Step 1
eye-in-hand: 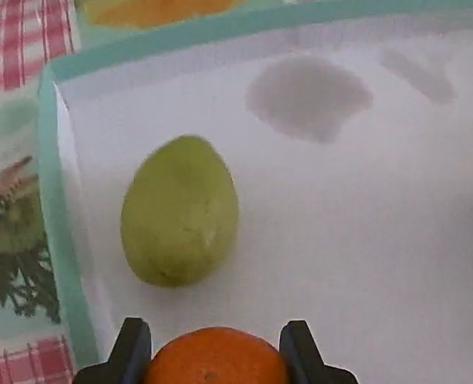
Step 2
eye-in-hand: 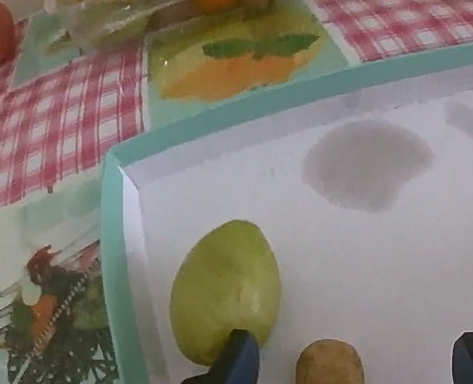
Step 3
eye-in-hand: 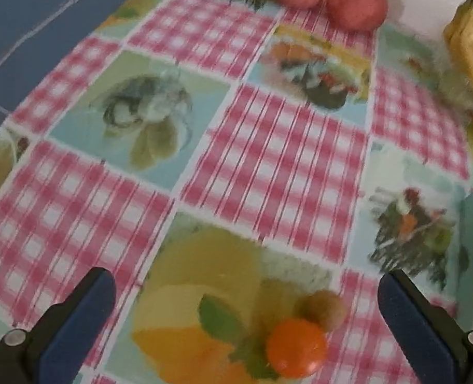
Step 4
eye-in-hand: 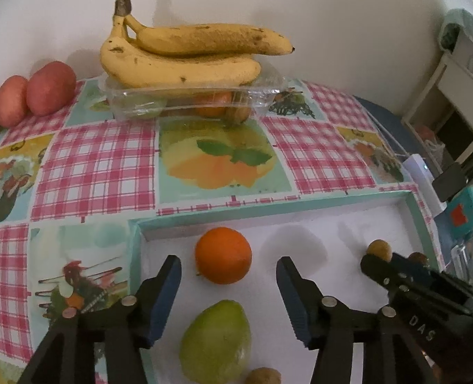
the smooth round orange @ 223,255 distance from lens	0.12 m
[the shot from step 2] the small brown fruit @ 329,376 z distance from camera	0.13 m
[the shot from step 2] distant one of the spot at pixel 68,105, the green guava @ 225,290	the spot at pixel 68,105
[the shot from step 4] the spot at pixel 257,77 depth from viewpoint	0.21 m
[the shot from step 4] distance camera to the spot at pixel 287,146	0.22 m
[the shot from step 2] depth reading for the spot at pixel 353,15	0.25 m
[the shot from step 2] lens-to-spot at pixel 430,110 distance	0.20 m
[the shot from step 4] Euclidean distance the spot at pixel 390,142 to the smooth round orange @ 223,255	0.39 m
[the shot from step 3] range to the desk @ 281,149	0.25 m
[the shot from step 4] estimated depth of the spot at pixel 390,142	0.33 m
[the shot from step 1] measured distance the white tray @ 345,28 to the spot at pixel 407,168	0.08 m
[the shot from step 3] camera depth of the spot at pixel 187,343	0.17 m
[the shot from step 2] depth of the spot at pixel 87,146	0.23 m
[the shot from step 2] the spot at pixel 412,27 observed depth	0.24 m
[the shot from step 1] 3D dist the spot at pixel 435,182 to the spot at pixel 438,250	0.03 m
